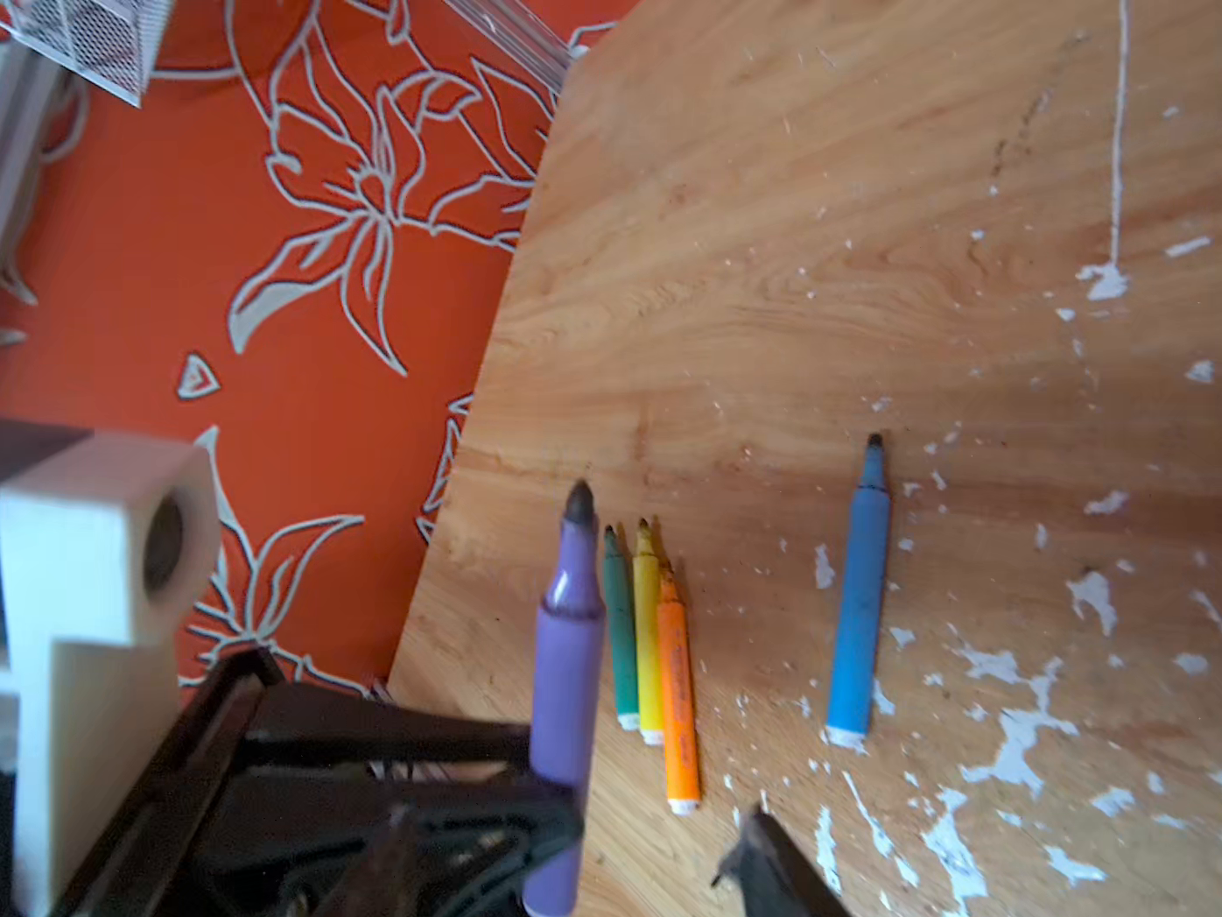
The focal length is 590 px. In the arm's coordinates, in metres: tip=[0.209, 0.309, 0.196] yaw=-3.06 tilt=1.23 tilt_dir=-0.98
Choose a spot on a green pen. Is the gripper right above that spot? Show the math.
Green pen: pixel (625, 713)
Where the gripper would land: (1028, 845)
Gap right in the picture ≈ -0.171 m
Gap up in the picture ≈ 0.062 m
Picture right, in the arm's axes = (cos(yaw), sin(yaw)) = (cos(-3.06), sin(-3.06)) = (-0.997, -0.082)
Picture up, in the arm's axes = (-sin(yaw), cos(yaw)) = (0.082, -0.997)
Move = gap right × picture right + gap up × picture up = -0.171 × (-0.997, -0.082) + 0.062 × (0.082, -0.997) = (0.176, -0.048) m
Target = tip + move = (0.209, 0.309) + (0.176, -0.048) = (0.385, 0.261) m
Distance to move = √(0.176² + (-0.048)²) = 0.182 m
Lined up (within 0.02 m)? 0.182 ≥ 0.02, so no
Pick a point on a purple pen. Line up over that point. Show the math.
Purple pen: pixel (572, 607)
Where the gripper would land: (1028, 845)
Gap right in the picture ≈ -0.006 m
Gap up in the picture ≈ 0.040 m
Picture right, in the arm's axes = (cos(yaw), sin(yaw)) = (cos(-3.06), sin(-3.06)) = (-0.997, -0.082)
Picture up, in the arm's axes = (-sin(yaw), cos(yaw)) = (0.082, -0.997)
Move = gap right × picture right + gap up × picture up = -0.006 × (-0.997, -0.082) + 0.040 × (0.082, -0.997) = (0.009, -0.039) m
Target = tip + move = (0.209, 0.309) + (0.009, -0.039) = (0.218, 0.270) m
Distance to move = √(0.009² + (-0.039)²) = 0.040 m
Lined up already (within 0.02 m)? 0.040 ≥ 0.02, so no
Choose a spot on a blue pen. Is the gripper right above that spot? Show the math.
Blue pen: pixel (870, 509)
Where the gripper would land: (1028, 845)
Gap right in the picture ≈ -0.016 m
Gap up in the picture ≈ 0.117 m
Picture right, in the arm's axes = (cos(yaw), sin(yaw)) = (cos(-3.06), sin(-3.06)) = (-0.997, -0.082)
Picture up, in the arm's axes = (-sin(yaw), cos(yaw)) = (0.082, -0.997)
Move = gap right × picture right + gap up × picture up = -0.016 × (-0.997, -0.082) + 0.117 × (0.082, -0.997) = (0.026, -0.115) m
Target = tip + move = (0.209, 0.309) + (0.026, -0.115) = (0.235, 0.194) m
Distance to move = √(0.026² + (-0.115)²) = 0.118 m
Lined up (within 0.02 m)? 0.118 ≥ 0.02, so no
